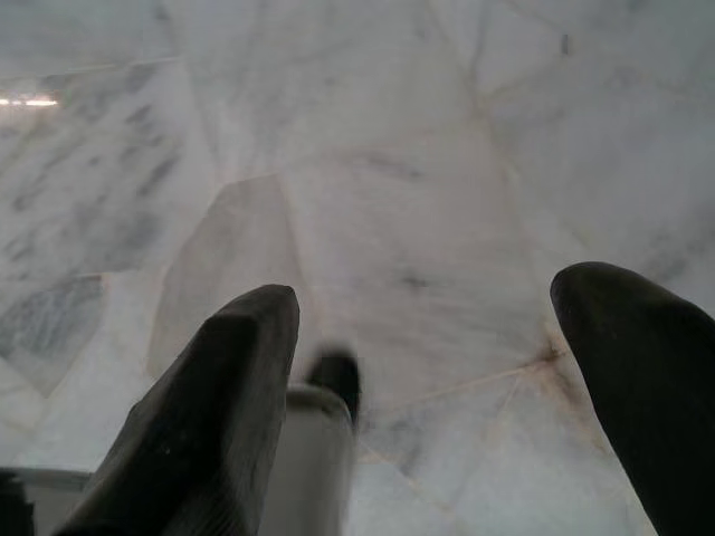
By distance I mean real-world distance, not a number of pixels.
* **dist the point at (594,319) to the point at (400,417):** 58.5 cm
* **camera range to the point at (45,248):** 67.4 cm
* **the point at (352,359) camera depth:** 64.5 cm
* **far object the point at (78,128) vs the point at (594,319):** the point at (78,128)
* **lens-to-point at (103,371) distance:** 65.5 cm
